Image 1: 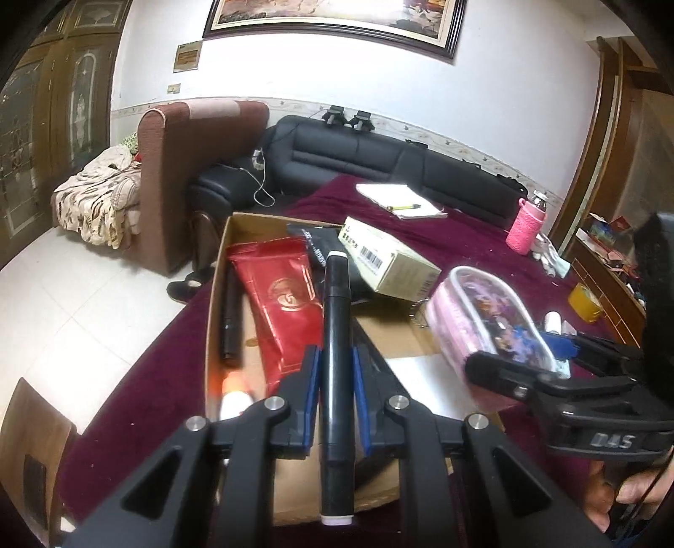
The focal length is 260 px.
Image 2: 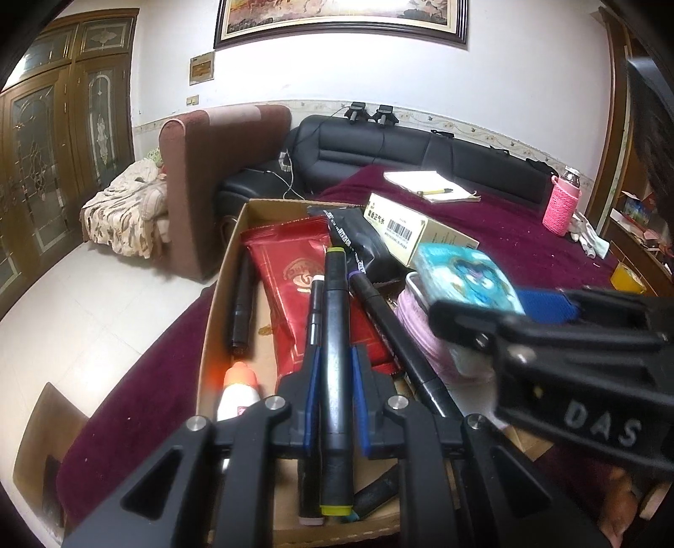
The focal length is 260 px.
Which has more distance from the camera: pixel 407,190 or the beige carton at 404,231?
pixel 407,190
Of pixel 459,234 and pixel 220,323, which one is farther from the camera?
pixel 459,234
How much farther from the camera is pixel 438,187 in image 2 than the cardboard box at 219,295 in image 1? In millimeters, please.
353 mm
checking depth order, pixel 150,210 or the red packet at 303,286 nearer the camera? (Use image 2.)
the red packet at 303,286
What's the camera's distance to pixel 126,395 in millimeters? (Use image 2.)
approx. 125 mm
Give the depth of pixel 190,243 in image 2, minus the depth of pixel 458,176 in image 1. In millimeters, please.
-194 mm
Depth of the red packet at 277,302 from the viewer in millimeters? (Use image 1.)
approx. 206 mm
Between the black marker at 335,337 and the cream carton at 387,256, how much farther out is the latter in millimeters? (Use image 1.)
approx. 107 mm
